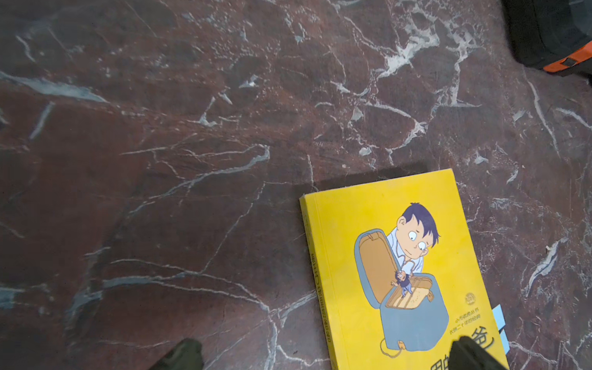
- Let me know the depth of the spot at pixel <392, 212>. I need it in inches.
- 7.9 in
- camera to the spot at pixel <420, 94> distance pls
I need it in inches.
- 10.4 in
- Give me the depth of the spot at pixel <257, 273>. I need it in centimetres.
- 17.7 cm
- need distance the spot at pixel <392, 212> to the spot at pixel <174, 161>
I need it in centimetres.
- 15.9 cm
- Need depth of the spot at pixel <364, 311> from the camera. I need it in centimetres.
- 18.0 cm
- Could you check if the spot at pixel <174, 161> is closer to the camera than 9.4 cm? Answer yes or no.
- no
